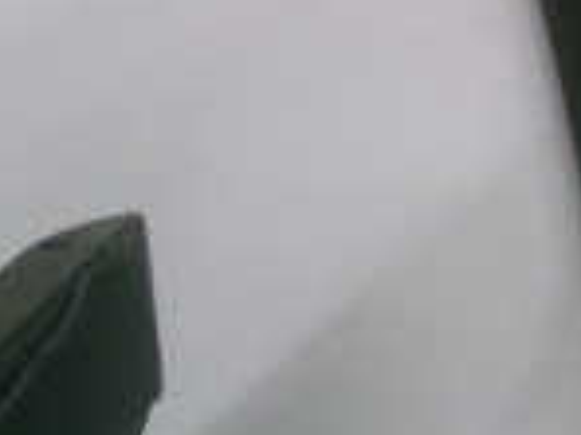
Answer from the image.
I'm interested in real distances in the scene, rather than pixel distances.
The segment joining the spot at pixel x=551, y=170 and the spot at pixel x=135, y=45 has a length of 88mm.
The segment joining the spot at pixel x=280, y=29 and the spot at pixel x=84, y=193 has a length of 54mm.
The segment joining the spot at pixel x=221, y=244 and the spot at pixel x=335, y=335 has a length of 26mm.
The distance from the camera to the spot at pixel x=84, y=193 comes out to 161mm.
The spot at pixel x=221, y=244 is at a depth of 158mm.
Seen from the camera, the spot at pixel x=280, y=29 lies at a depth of 182mm.
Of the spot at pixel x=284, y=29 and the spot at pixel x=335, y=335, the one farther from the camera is the spot at pixel x=284, y=29.
